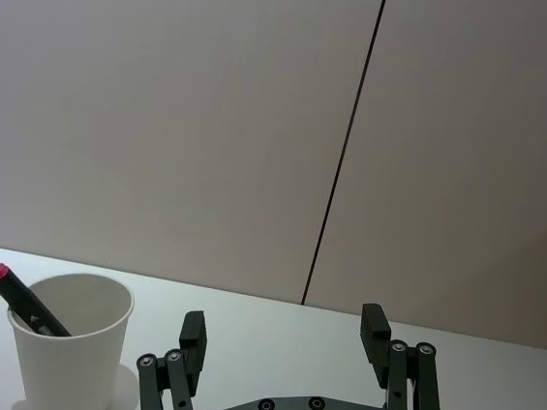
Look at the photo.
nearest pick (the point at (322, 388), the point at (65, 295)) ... The point at (65, 295).
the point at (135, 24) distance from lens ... 44.4 cm.
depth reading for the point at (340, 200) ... 50.9 cm.
